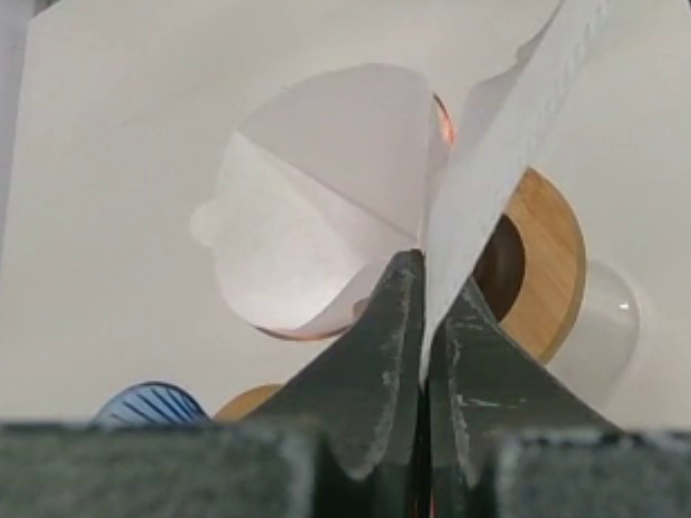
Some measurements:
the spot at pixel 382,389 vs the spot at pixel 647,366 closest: spot at pixel 382,389
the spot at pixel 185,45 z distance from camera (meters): 0.846
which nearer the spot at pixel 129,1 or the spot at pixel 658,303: spot at pixel 658,303
